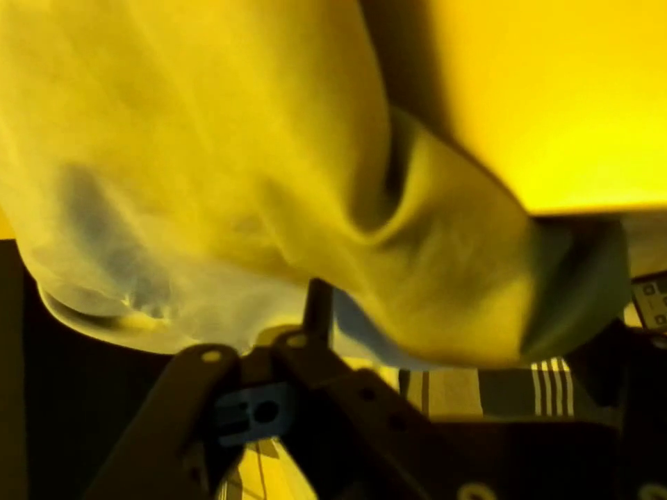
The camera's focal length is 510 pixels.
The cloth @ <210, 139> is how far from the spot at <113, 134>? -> 1.9 in
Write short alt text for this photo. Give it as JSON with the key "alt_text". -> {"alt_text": "Close-up from a robot's camera of draped fabric in yellow light, with dark gripper parts below and a striped pattern behind."}
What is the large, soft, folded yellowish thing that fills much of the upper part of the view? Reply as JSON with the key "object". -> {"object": "a piece of cloth"}
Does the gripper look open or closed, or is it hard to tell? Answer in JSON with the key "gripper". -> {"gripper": "hard to tell"}
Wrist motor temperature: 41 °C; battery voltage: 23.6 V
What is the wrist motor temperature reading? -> 41 °C
